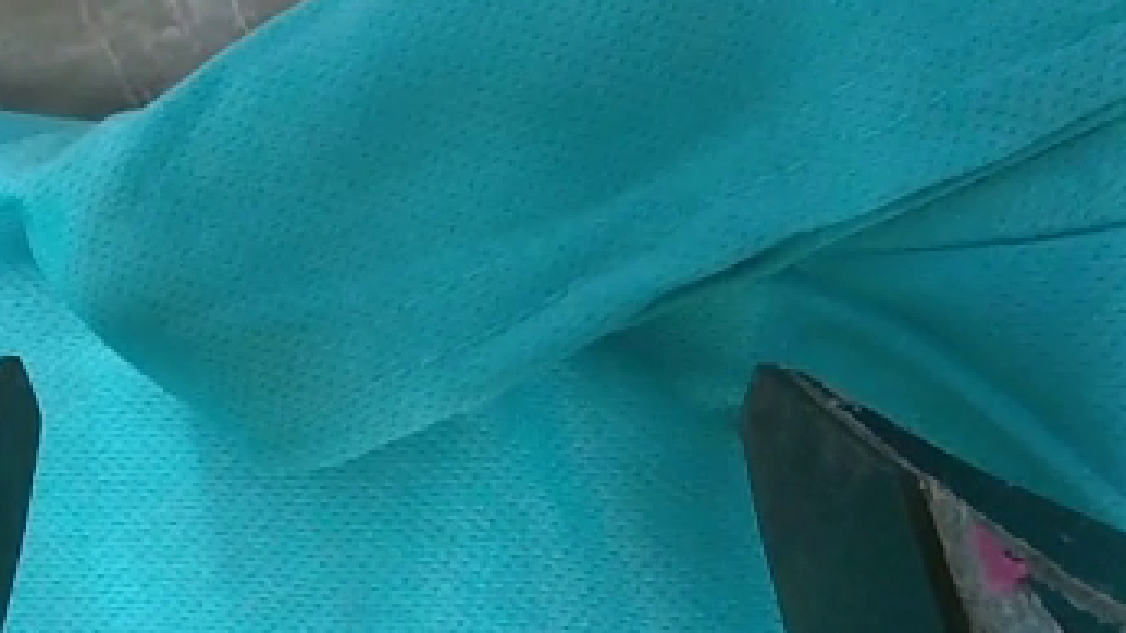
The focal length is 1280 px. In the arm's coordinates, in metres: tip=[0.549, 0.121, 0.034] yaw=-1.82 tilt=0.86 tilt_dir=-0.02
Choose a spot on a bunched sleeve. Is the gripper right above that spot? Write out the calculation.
Bunched sleeve: at (448, 207)
Spot straight below the gripper: (424, 376)
Gap right in the image: about 0.004 m
Gap up in the image: about 0.023 m
Image right, in the arm's axes = (cos(yaw), sin(yaw)) = (cos(-1.82), sin(-1.82)) = (-0.247, -0.969)
Image up, in the arm's axes = (-sin(yaw), cos(yaw)) = (0.969, -0.247)
Move = gap right * image right + gap up * image up = 0.004 * (-0.247, -0.969) + 0.023 * (0.969, -0.247) = (0.021, -0.010) m
Goal = tip + move = (0.549, 0.121) + (0.021, -0.010) = (0.570, 0.111) m
Length of the move = sqrt(0.021^2 + (-0.010)^2) = 0.023 m
Lined up (within 0.02 m)? 0.023 >= 0.02, so no
